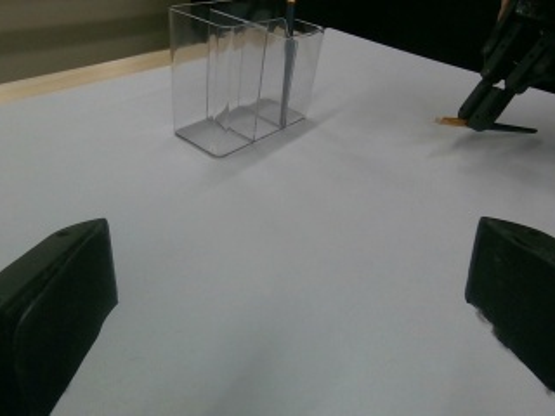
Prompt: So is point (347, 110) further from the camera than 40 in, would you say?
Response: no

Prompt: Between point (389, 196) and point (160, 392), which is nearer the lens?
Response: point (160, 392)

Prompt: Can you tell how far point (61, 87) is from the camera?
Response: 16.1 in

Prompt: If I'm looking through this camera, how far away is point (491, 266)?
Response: 3.3 in

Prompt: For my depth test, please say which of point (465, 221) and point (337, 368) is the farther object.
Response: point (465, 221)

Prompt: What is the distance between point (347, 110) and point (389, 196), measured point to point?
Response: 6.0 in

